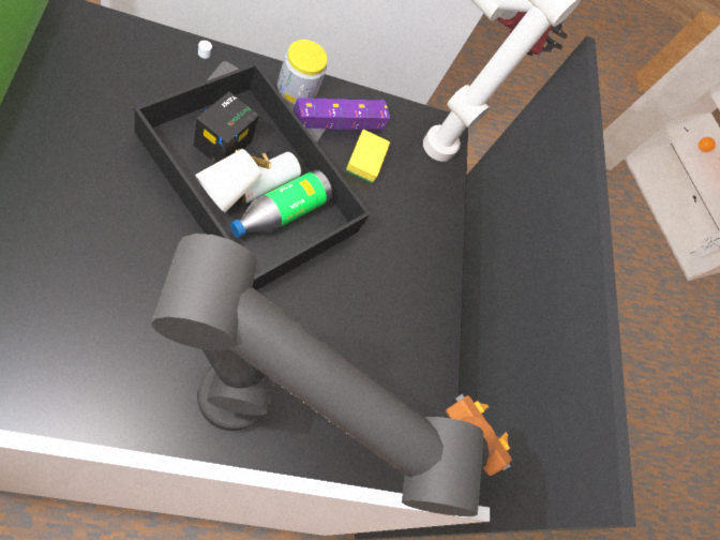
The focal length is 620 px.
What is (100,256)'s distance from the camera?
104.7 centimetres

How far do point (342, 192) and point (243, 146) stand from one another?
21.2 centimetres

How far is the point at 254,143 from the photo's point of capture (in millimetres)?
1227

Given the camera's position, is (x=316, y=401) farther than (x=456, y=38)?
No

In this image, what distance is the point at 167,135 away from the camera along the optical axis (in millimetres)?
1175

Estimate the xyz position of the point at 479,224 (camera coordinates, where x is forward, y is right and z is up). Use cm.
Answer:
(149.8, 28.6, 10.9)

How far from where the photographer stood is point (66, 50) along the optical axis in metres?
1.184

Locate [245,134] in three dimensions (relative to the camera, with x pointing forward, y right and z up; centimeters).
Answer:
(116.1, -21.3, 25.3)

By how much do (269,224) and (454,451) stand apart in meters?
0.567

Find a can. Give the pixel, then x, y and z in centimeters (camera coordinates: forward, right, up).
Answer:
[273, 177], at (115.3, -16.0, 17.2)

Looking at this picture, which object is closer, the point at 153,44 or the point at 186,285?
the point at 186,285

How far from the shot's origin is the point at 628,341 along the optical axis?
2.467m

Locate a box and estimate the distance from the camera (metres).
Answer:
[342,114], 1.275 metres

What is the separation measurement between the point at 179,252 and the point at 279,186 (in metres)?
0.561

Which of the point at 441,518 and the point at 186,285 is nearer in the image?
the point at 186,285

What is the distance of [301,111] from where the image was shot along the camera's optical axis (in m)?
1.246

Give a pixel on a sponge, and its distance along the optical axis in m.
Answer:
(368, 156), 1.265 m

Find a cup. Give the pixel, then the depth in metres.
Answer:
(229, 179), 1.053 metres

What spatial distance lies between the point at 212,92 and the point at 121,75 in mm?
181

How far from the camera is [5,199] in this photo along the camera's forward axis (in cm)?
103.6

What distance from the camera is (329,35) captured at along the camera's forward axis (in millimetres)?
1654
